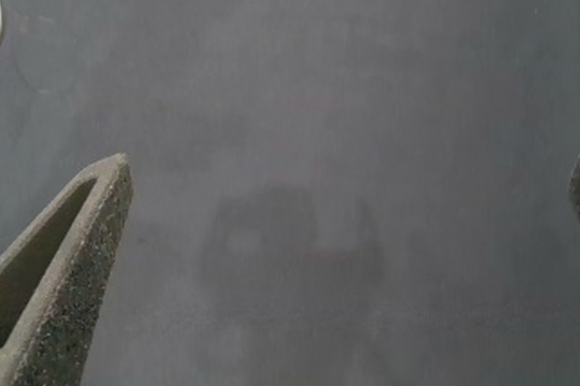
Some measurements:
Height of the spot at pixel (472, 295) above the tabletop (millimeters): 0
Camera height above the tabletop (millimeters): 401
